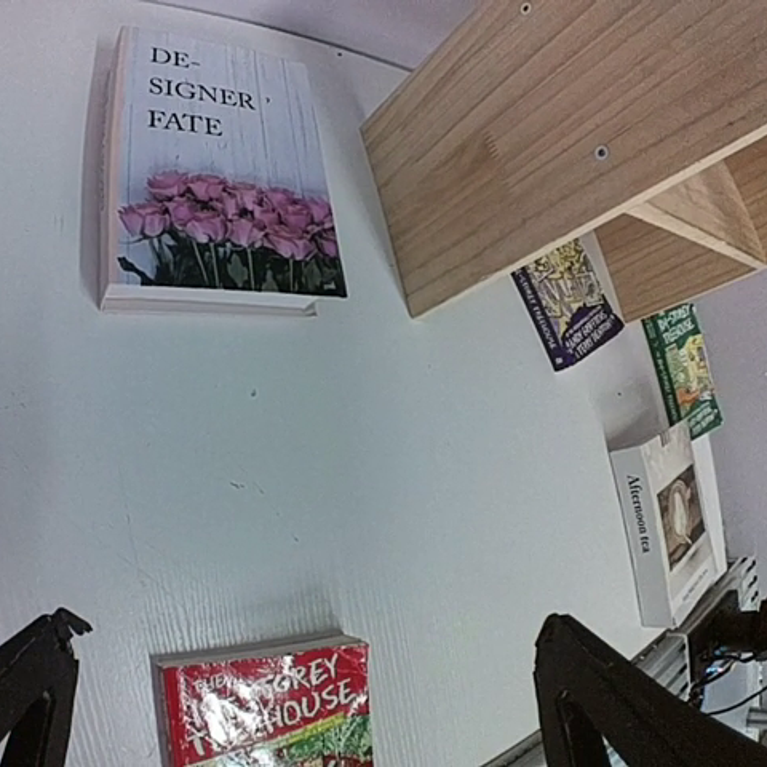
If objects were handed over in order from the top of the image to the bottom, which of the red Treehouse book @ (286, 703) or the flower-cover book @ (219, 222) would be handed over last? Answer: The red Treehouse book.
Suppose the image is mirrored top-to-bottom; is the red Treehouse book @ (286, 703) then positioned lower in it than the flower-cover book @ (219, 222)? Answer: No.
